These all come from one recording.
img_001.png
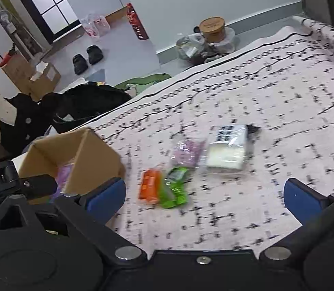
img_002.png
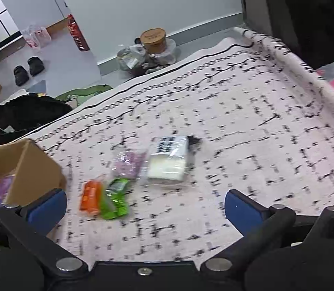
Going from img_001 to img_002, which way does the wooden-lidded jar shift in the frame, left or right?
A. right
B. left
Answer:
B
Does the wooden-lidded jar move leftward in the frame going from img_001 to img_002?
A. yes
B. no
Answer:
A
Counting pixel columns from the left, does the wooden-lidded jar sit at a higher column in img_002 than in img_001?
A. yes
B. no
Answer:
B
